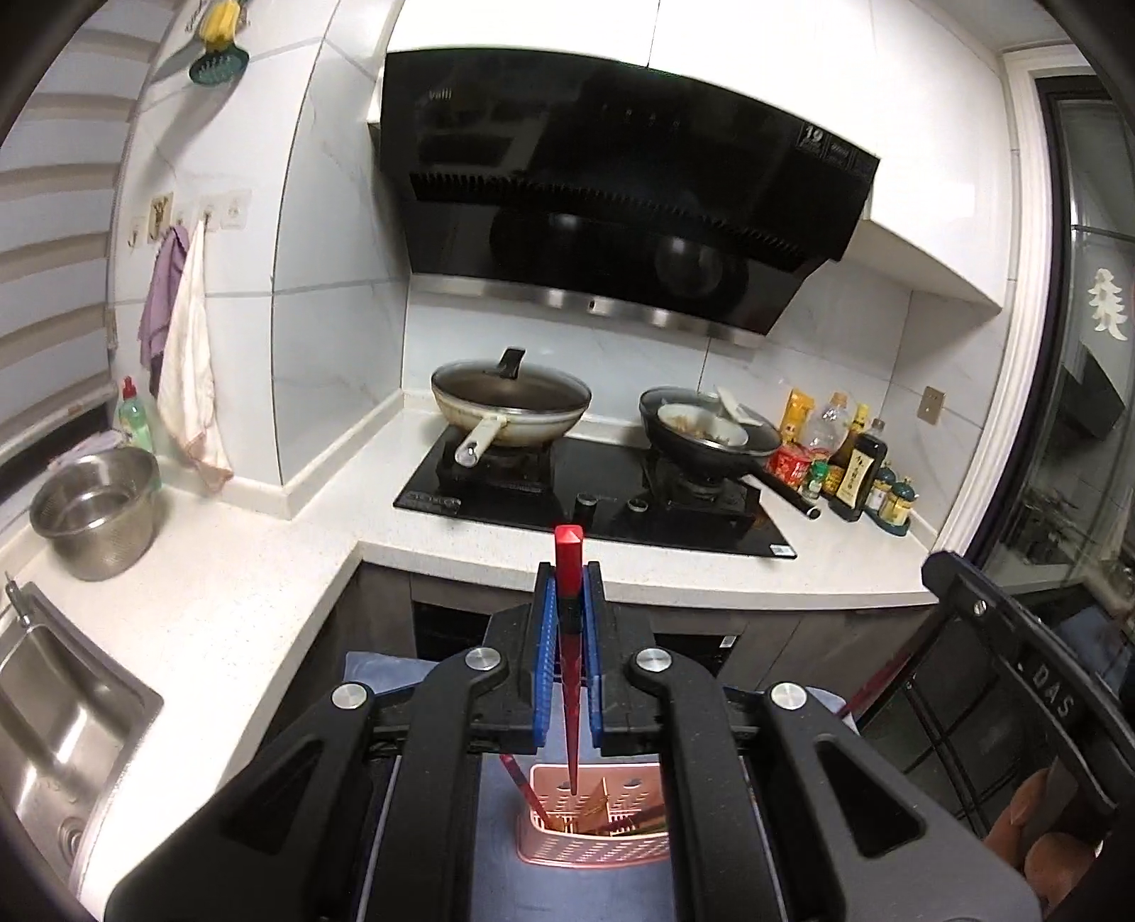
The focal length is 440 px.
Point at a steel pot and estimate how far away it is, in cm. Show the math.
Pixel: (510, 405)
Edge pixels: (501, 358), (528, 446)
Apparent size = sqrt((528 - 501)^2 + (446 - 358)^2) = 92 px
Actual size ≈ 17.4 cm
Distance from the camera = focal length * actual size / apparent size = 440 * 17.4 / 92 = 83.2 cm
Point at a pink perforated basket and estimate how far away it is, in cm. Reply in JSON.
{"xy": [632, 786], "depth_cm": 30.3}
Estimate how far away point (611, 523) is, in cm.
78.1
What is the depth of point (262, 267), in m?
0.450
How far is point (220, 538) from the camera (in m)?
0.513
